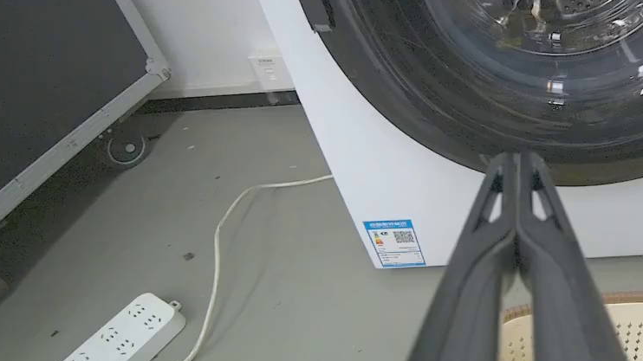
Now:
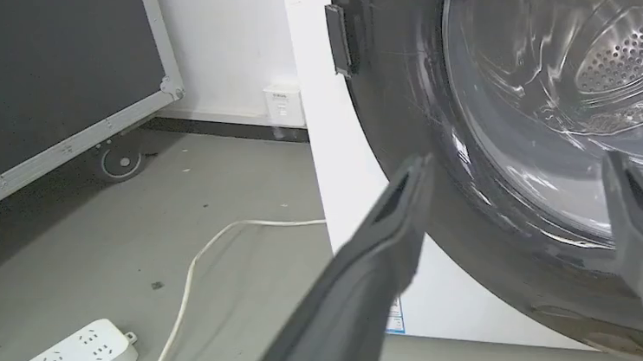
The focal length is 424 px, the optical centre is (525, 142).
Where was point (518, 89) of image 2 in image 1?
[501, 20]
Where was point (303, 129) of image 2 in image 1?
[293, 91]
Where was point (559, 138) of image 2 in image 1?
[549, 65]
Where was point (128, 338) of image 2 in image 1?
[173, 306]
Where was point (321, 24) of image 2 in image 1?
out of view
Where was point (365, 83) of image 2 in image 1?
[344, 36]
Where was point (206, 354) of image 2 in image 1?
[249, 308]
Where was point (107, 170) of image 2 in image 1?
[114, 158]
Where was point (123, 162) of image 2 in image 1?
[128, 148]
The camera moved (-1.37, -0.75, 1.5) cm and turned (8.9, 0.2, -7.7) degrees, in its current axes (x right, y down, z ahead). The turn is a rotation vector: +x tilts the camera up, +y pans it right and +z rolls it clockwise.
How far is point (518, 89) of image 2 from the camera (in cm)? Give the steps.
In image 1: (501, 20)
Lens distortion: small
With the camera's turn undone = (501, 20) rotated by (-8.9, -0.2, 7.7) degrees = (512, 86)
Shift in x = 512 − 518 = -6 px, too small to triangulate
Depth ≈ 44.5 cm
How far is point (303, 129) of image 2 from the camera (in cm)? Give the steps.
In image 1: (293, 91)
Lens distortion: small
With the camera's turn undone = (293, 91) rotated by (-8.9, -0.2, 7.7) degrees = (298, 127)
Shift in x = 298 − 303 = -5 px, too small to triangulate
Depth ≈ 108.1 cm
